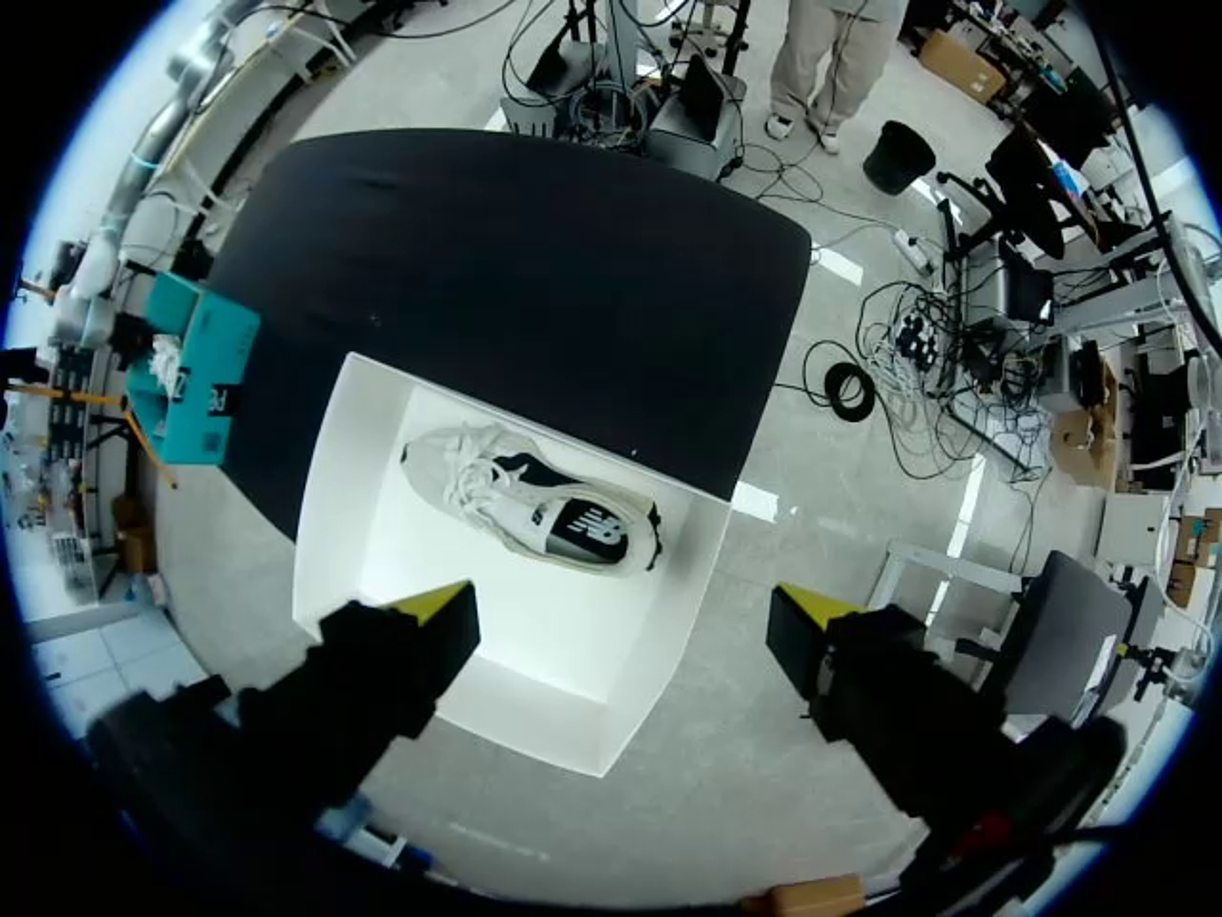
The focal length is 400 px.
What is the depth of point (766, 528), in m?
1.191
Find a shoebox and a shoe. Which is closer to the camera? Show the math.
Shoebox: pixel (575, 660), depth ≈ 44.2 cm
Shoe: pixel (485, 476), depth ≈ 37.3 cm
Depths: 37.3 < 44.2
Answer: shoe
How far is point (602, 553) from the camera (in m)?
0.403
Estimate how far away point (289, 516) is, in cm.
46.0
